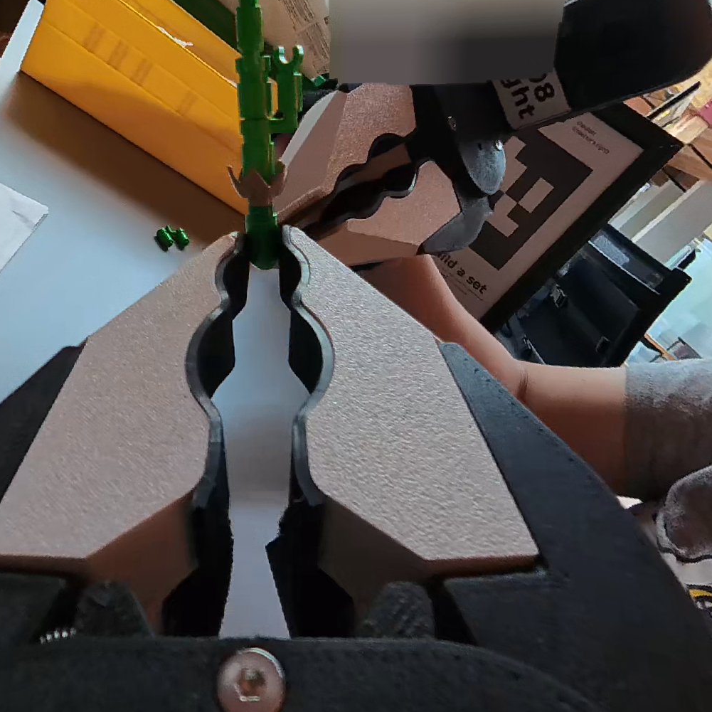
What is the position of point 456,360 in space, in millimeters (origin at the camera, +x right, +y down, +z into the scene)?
(15, 0, 96)

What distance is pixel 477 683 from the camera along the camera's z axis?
0.06 metres

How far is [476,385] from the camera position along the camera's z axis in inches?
3.63

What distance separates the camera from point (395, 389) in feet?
0.29

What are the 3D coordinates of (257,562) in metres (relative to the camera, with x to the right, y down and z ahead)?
(-0.047, 0.092, 0.271)

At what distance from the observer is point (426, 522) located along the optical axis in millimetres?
73

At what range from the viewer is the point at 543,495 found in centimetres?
7.8

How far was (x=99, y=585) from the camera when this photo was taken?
0.201 feet

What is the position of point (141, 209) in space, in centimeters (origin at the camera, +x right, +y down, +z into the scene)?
(-16.9, -11.6, 42.1)

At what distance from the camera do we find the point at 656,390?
473 mm

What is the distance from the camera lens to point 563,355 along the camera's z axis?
5.418 feet

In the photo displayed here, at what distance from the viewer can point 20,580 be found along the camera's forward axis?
61mm
